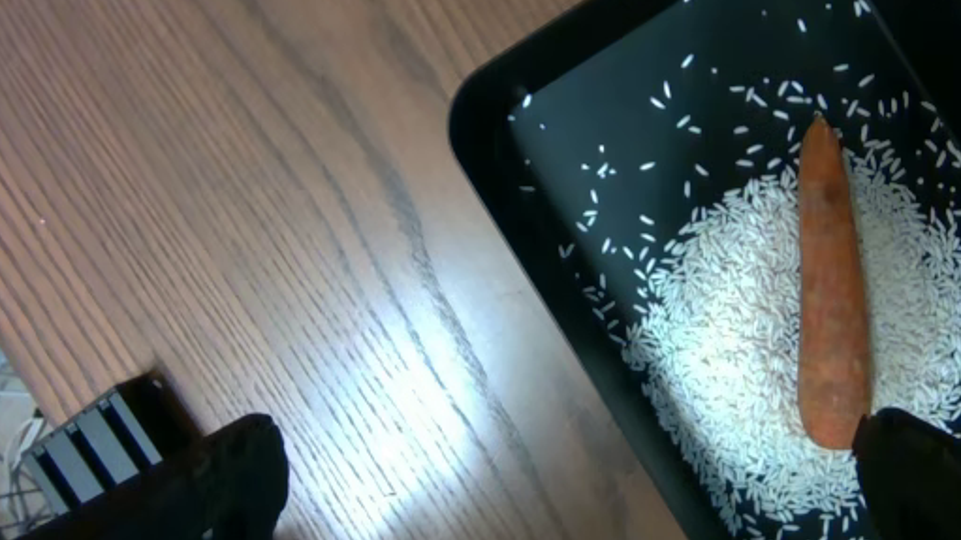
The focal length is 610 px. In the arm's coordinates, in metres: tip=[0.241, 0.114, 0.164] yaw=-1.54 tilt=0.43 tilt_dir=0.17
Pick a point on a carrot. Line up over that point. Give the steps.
Carrot: at (835, 349)
Where the gripper would land: (590, 295)
Offset right in the picture ≈ 0.095 m
Offset up in the picture ≈ -0.015 m
Picture right, in the arm's axes = (cos(yaw), sin(yaw)) = (cos(-1.54), sin(-1.54)) = (0.031, -1.000)
Picture up, in the arm's axes = (-sin(yaw), cos(yaw)) = (1.000, 0.031)
Move = offset right × picture right + offset up × picture up = 0.095 × (0.031, -1.000) + (-0.015) × (1.000, 0.031) = (-0.012, -0.095) m
New position = tip + move = (0.241, 0.114) + (-0.012, -0.095) = (0.229, 0.019) m
Distance to move = √((-0.012)² + (-0.095)²) = 0.096 m
Lined up before the move (within 0.02 m)? 0.096 ≥ 0.02, so no
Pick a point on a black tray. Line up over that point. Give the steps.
Black tray: at (945, 61)
Where the gripper would land: (590, 295)
Offset right in the picture ≈ 0.139 m
Offset up in the picture ≈ 0.097 m
Picture right, in the arm's axes = (cos(yaw), sin(yaw)) = (cos(-1.54), sin(-1.54)) = (0.031, -1.000)
Picture up, in the arm's axes = (-sin(yaw), cos(yaw)) = (1.000, 0.031)
Move = offset right × picture right + offset up × picture up = 0.139 × (0.031, -1.000) + 0.097 × (1.000, 0.031) = (0.101, -0.136) m
New position = tip + move = (0.241, 0.114) + (0.101, -0.136) = (0.342, -0.022) m
Distance to move = √(0.101² + (-0.136)²) = 0.169 m
Lined up before the move (within 0.02 m)? 0.169 ≥ 0.02, so no
